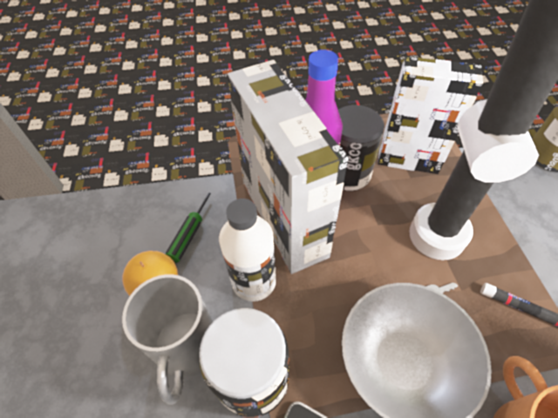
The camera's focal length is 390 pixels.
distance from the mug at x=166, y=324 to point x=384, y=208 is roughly 13.5in
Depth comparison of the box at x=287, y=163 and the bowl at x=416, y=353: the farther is the bowl.
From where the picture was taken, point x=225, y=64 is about 90.3in away.
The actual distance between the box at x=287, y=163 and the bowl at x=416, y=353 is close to 10.9in.
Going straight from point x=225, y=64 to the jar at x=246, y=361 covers 86.9in.
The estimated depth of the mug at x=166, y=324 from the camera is 18.9in.
